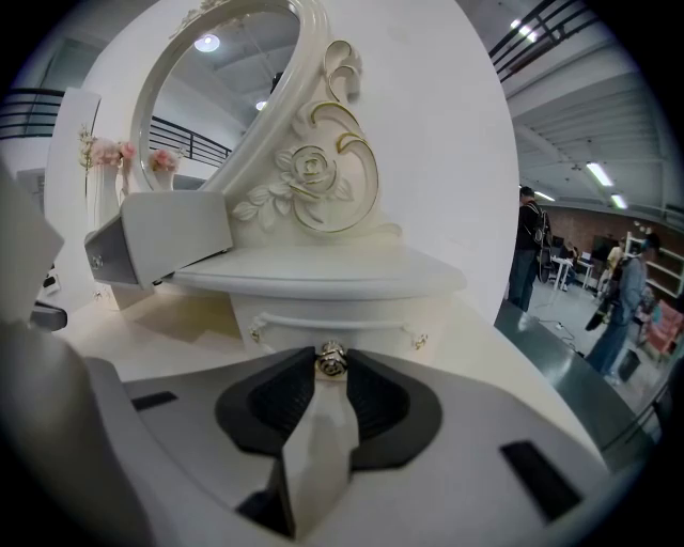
In the comparison between the cream shelf at (320, 281) and point (406, 217), the closer to the camera is the cream shelf at (320, 281).
From where the picture was taken, point (442, 287) is about 10 cm away.
The depth offset of point (353, 186) relative to point (345, 358) is 9 cm.
Between the small drawer at (320, 317) and point (486, 249), the lens is nearest to the small drawer at (320, 317).
